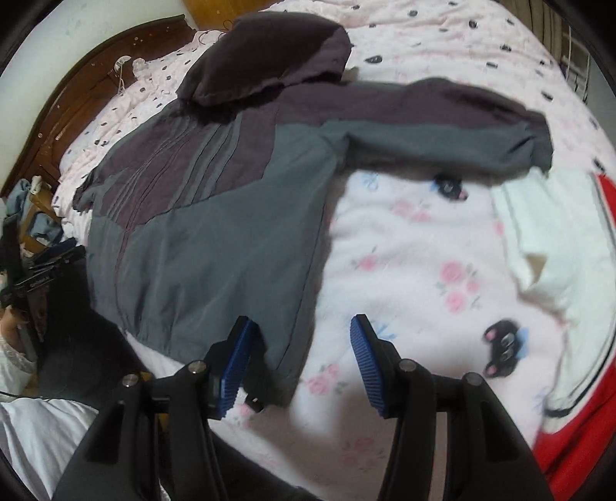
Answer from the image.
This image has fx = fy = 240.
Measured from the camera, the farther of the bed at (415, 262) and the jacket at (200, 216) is the jacket.
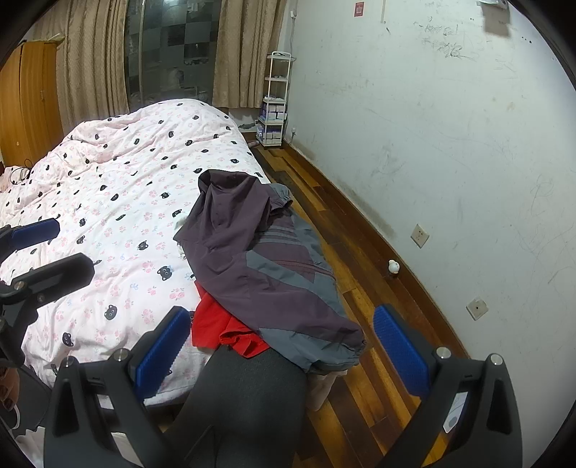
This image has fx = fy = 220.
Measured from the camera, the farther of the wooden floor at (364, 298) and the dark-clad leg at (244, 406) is the wooden floor.
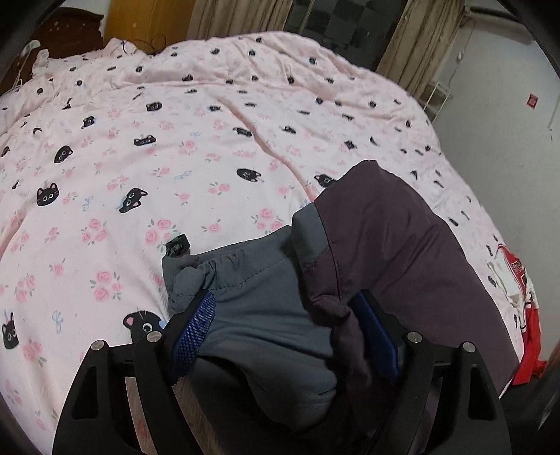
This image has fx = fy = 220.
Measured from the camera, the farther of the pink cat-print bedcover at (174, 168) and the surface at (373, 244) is the pink cat-print bedcover at (174, 168).
